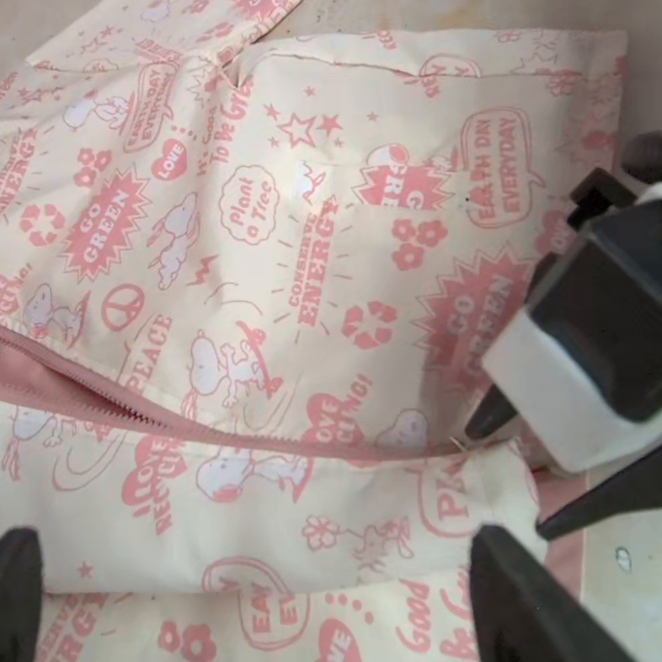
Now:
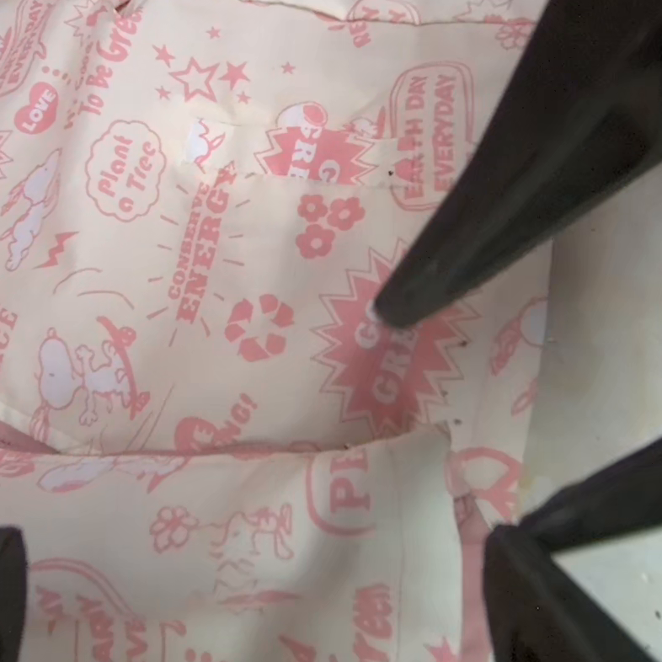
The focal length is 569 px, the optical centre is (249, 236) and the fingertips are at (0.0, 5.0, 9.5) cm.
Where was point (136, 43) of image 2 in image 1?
[251, 104]
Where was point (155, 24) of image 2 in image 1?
[263, 87]
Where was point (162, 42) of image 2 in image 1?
[269, 102]
